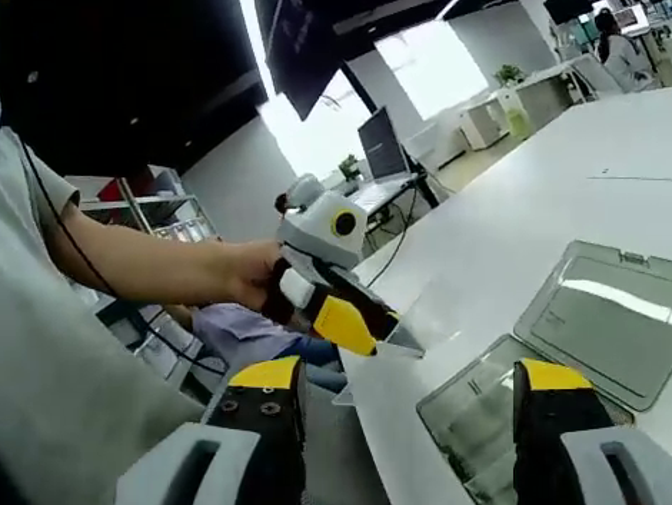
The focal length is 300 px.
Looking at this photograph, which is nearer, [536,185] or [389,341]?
[389,341]

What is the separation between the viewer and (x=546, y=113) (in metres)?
2.993

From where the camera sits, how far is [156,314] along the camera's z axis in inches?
63.31

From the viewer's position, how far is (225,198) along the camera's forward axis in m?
4.104

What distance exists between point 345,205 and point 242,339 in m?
1.127

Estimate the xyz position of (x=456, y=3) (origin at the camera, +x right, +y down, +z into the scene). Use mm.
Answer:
(1775, -4165, 3443)

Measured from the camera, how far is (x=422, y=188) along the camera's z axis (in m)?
1.057

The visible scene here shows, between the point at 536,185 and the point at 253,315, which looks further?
the point at 253,315

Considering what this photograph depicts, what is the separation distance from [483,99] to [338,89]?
2.288m

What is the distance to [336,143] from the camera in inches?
158.27

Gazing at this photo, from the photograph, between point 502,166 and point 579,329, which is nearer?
point 579,329

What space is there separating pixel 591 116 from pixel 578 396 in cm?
107.9

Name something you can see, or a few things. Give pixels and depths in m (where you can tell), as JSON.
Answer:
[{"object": "thin flat strip", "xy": [659, 175]}, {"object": "standing person", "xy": [619, 40], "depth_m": 0.930}, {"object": "monitor", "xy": [382, 148], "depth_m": 0.999}]

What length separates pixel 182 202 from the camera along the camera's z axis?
281.6 cm

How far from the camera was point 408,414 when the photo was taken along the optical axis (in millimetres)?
309

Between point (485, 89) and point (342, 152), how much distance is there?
9.004ft

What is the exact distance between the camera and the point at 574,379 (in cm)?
6.6

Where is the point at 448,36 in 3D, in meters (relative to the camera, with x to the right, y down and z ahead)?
(1.736, -3.697, 3.905)
